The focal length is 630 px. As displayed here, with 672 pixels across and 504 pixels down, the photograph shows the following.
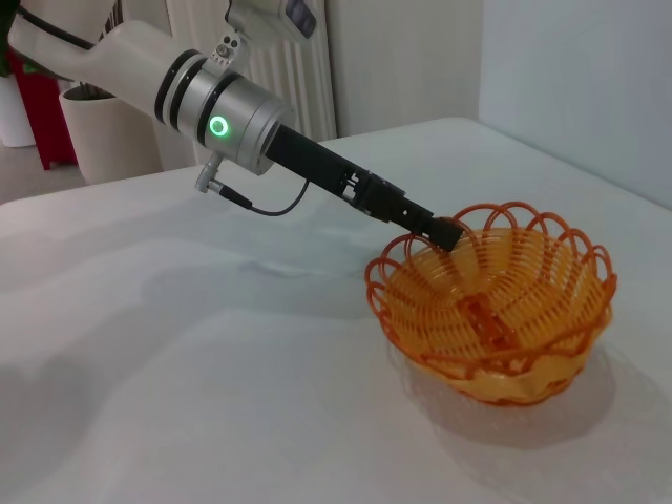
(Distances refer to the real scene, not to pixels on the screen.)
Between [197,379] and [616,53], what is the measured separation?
0.467 m

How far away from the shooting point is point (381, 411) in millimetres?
366

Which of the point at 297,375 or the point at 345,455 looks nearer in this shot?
the point at 345,455

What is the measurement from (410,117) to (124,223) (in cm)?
69.8

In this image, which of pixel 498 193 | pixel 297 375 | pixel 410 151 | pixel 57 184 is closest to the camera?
pixel 297 375

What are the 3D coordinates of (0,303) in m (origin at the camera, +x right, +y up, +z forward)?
(-0.274, -0.041, 0.513)

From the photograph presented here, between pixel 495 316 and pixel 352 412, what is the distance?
0.383ft

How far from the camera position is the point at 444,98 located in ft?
3.435

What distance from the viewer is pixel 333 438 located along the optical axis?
1.151 ft

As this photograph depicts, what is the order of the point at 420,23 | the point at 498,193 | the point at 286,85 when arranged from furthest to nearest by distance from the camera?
1. the point at 286,85
2. the point at 420,23
3. the point at 498,193

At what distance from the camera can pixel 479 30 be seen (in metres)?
0.866

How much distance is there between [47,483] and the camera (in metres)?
0.340

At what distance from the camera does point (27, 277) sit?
1.803 feet

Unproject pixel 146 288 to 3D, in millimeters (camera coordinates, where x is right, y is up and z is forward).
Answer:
(-159, -28, 518)

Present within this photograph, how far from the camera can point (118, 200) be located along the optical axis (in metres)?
0.694

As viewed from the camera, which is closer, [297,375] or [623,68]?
[297,375]

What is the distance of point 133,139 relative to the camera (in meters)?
1.825

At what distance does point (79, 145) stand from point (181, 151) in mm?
442

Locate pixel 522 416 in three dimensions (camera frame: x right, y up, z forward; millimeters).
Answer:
(99, -90, 355)

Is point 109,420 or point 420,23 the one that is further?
point 420,23

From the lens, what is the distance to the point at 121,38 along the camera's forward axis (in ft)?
1.296

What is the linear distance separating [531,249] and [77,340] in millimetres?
324

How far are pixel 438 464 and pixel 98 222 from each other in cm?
45.5
